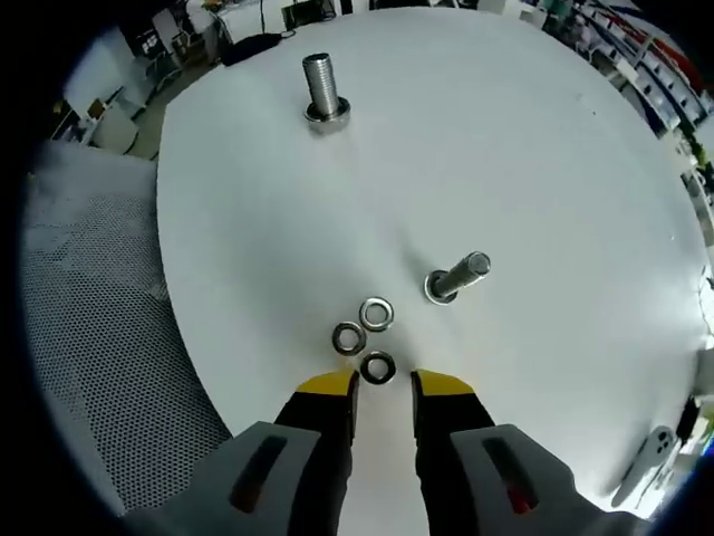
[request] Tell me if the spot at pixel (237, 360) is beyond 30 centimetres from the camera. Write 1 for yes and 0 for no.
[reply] 0
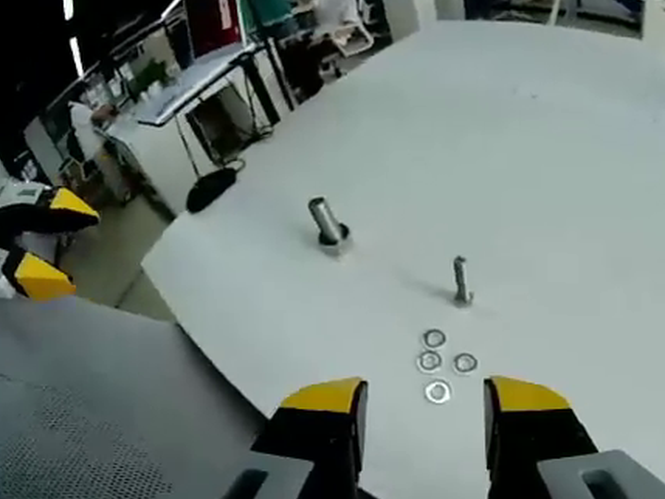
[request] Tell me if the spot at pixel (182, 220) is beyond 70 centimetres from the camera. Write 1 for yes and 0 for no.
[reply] 0
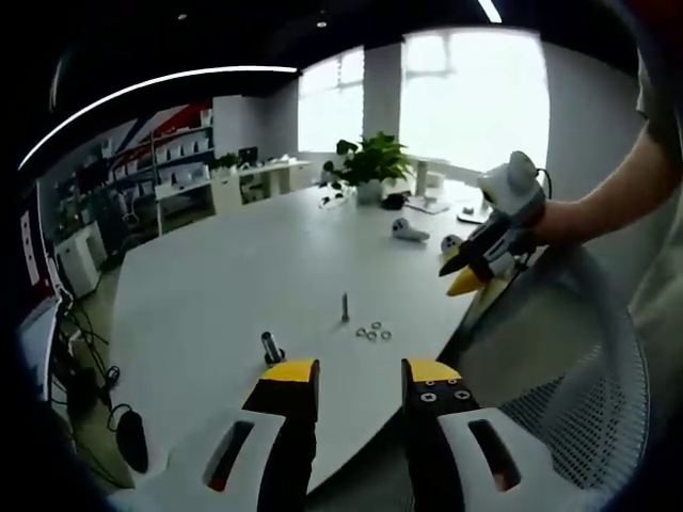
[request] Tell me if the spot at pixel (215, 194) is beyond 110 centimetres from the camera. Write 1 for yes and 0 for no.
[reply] 1
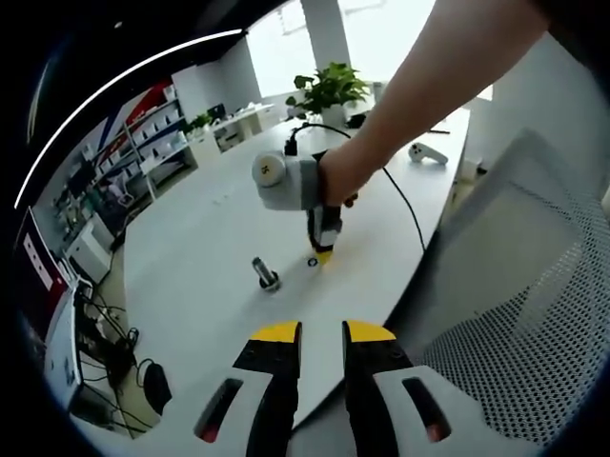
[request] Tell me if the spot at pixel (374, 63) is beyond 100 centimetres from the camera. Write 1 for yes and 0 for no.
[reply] 1
